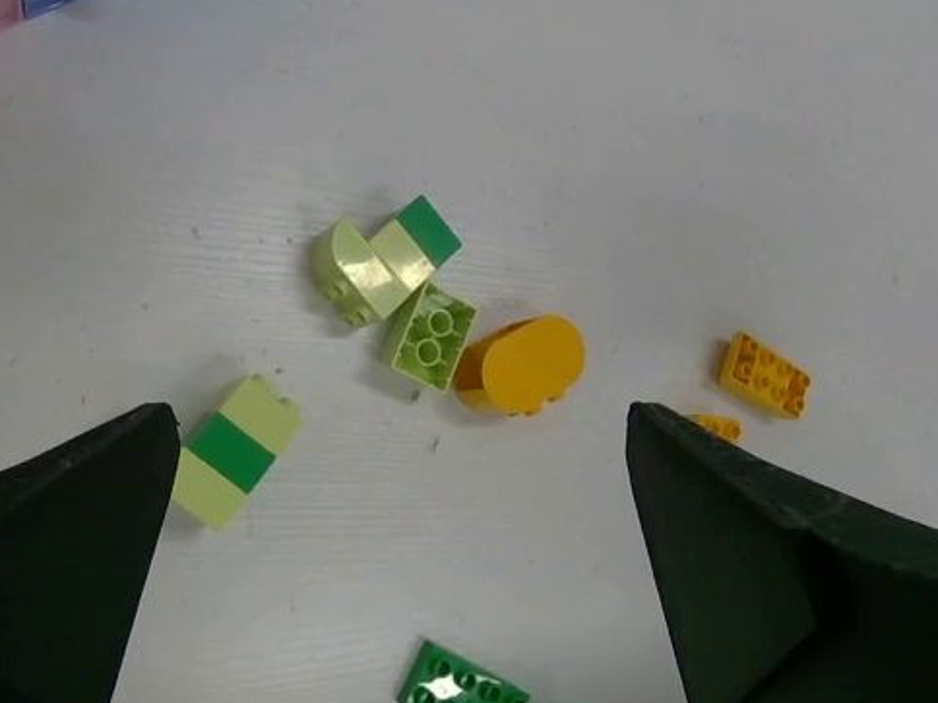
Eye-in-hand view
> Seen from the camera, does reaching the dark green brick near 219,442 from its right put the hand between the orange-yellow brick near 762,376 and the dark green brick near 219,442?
Yes.
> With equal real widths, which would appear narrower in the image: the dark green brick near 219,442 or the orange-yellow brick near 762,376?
The orange-yellow brick.
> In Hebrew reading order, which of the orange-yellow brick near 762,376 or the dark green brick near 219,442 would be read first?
The orange-yellow brick.
